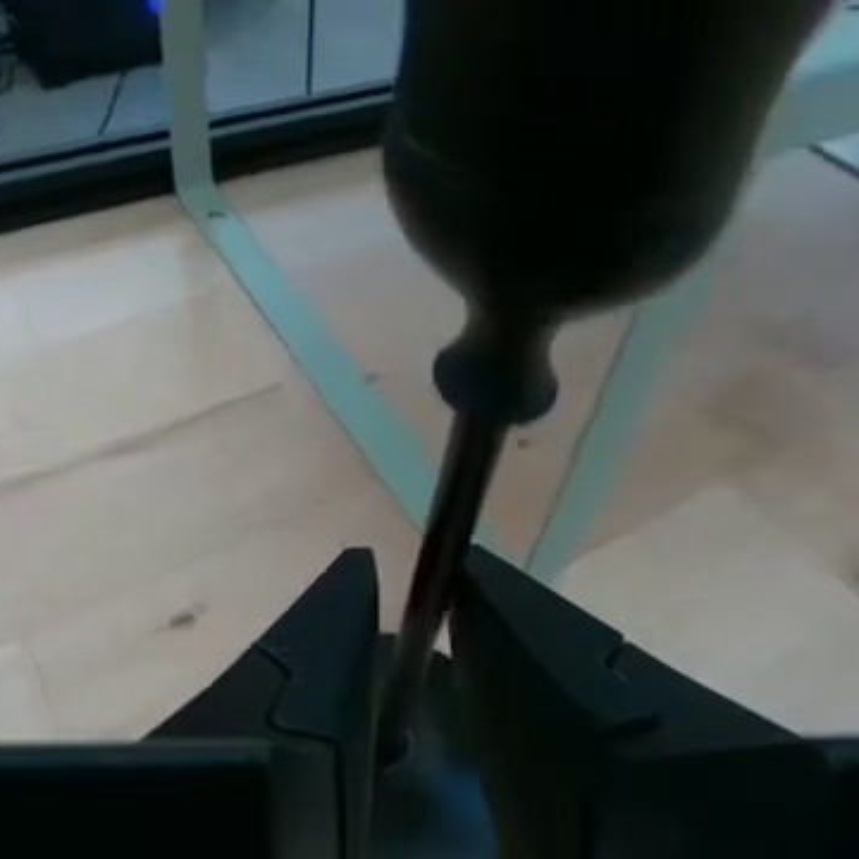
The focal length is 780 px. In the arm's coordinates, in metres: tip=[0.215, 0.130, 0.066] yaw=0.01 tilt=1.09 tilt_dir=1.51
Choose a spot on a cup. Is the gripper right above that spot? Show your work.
Cup: at (590, 168)
Going straight down, the gripper lands at: (404, 572)
Error right in the image ≈ 0.003 m
Error up in the image ≈ -0.004 m
Image right, in the arm's axes = (cos(yaw), sin(yaw)) = (cos(0.01), sin(0.01)) = (1.000, 0.010)
Image up, in the arm's axes = (-sin(yaw), cos(yaw)) = (-0.010, 1.000)
Move = error right × image right + error up × image up = 0.003 × (1.000, 0.010) + (-0.004) × (-0.010, 1.000) = (0.003, -0.004) m
Target = tip + move = (0.215, 0.130) + (0.003, -0.004) = (0.218, 0.126) m
Distance to move = √(0.003² + (-0.004)²) = 0.005 m
Lined up (within 0.02 m)? 0.005 < 0.02, so yes
